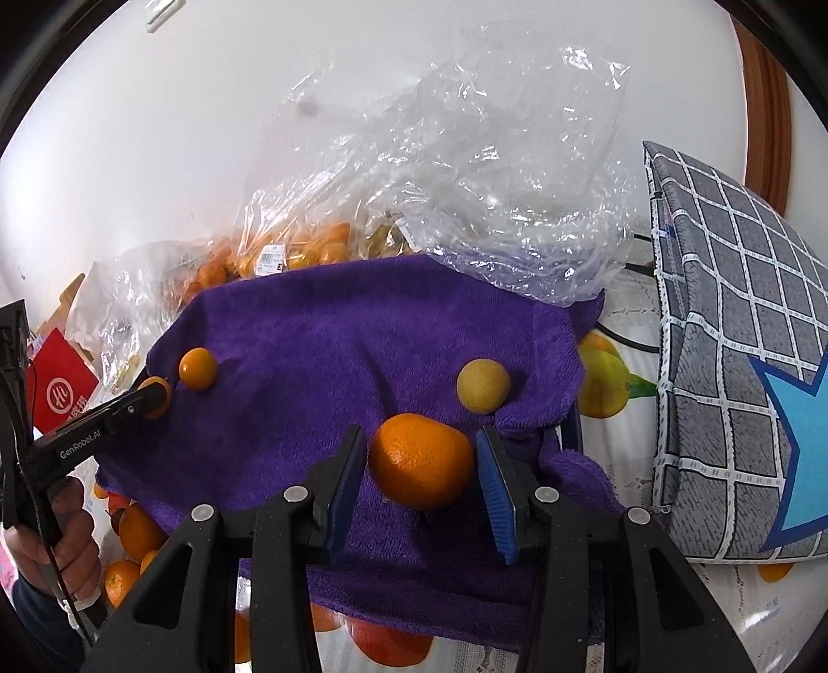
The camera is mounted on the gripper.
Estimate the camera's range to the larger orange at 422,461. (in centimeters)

10.7

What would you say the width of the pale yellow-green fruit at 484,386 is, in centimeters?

2.6

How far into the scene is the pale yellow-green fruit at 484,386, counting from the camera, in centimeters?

14.6

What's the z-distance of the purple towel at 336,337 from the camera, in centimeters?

22.6

